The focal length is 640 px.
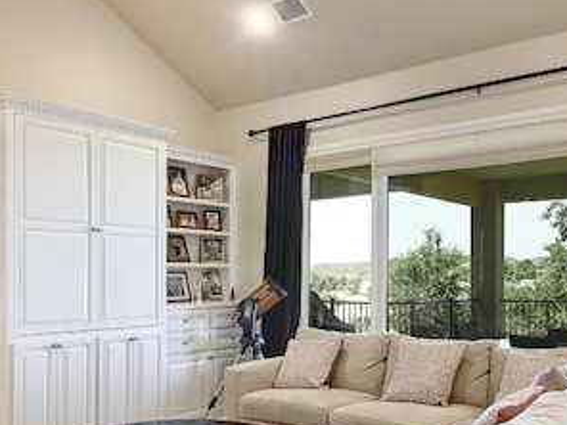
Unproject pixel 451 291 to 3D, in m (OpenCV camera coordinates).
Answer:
(1.28, 0.61, 4.85)

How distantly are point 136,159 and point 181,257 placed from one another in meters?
1.19

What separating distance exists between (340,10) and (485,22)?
1.01 metres

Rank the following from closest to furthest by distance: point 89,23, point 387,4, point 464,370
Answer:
point 464,370 → point 387,4 → point 89,23

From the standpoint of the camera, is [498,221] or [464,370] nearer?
[464,370]

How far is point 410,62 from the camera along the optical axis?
4962 mm

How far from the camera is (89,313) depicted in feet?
14.5

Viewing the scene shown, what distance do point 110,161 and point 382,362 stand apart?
2371 millimetres

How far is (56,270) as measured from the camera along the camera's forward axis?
4241 millimetres

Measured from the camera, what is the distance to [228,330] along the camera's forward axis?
18.5ft

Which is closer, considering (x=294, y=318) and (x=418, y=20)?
(x=418, y=20)

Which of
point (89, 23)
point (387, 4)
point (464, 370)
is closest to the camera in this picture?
point (464, 370)

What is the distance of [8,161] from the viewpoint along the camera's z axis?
403 centimetres

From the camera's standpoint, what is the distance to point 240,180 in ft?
20.2

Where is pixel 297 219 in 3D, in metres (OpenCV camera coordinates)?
(0.12, 0.07, 5.53)

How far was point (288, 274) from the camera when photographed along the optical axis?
18.1ft

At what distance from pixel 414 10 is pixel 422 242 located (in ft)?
5.56

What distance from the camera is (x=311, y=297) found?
5.61 metres

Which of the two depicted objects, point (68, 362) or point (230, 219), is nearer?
point (68, 362)

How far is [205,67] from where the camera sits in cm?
583

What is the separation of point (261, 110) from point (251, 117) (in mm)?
131

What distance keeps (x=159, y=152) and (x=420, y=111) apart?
2.01 meters

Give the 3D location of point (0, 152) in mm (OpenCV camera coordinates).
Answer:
(-1759, -364, 4075)
